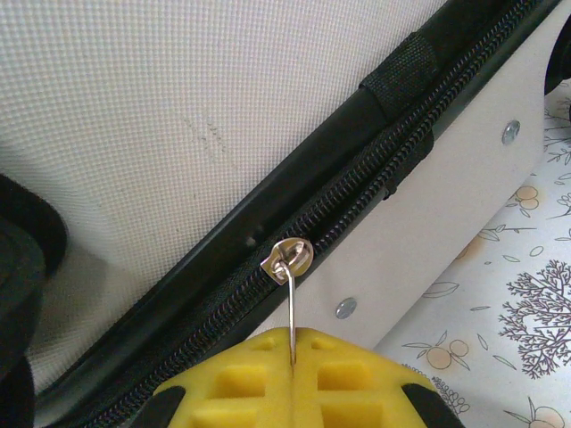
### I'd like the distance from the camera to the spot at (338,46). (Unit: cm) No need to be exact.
9 centimetres

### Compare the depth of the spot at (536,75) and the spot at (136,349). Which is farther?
the spot at (536,75)

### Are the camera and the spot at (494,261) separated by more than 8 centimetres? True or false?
true

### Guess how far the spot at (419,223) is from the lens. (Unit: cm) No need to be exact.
14 centimetres

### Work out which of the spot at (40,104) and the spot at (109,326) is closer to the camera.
the spot at (40,104)

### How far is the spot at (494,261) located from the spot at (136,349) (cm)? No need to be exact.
18 centimetres

